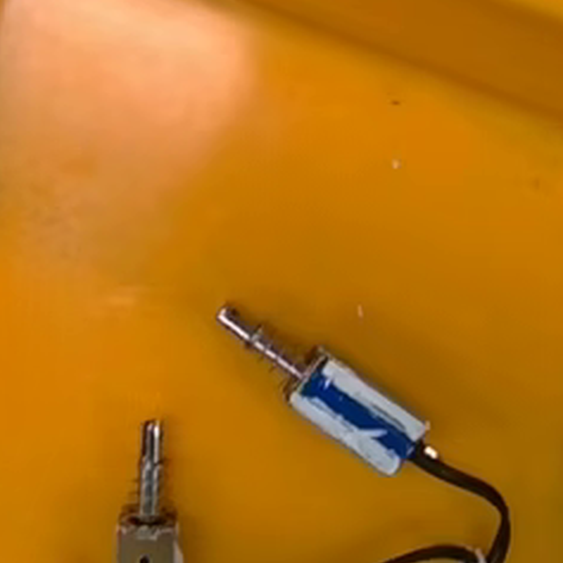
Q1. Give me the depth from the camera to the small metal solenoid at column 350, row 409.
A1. 20.9 cm.

